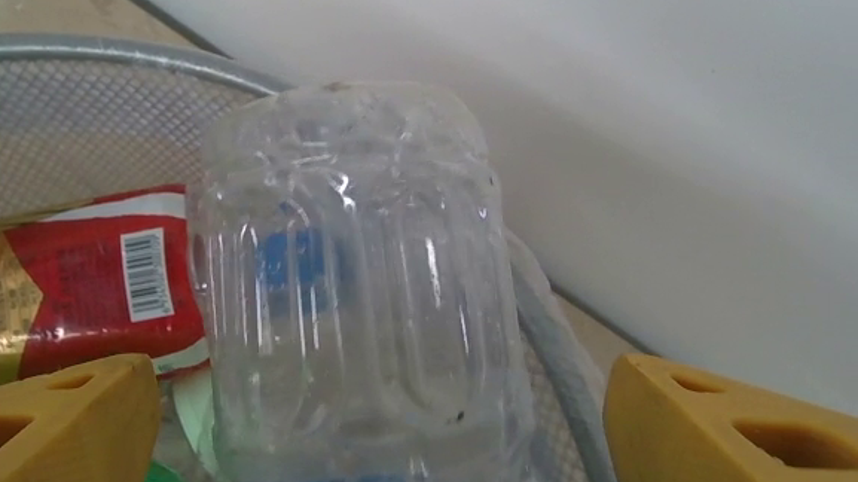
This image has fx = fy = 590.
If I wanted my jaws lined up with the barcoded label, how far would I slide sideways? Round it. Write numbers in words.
left by seven centimetres
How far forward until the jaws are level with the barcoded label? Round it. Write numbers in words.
seven centimetres
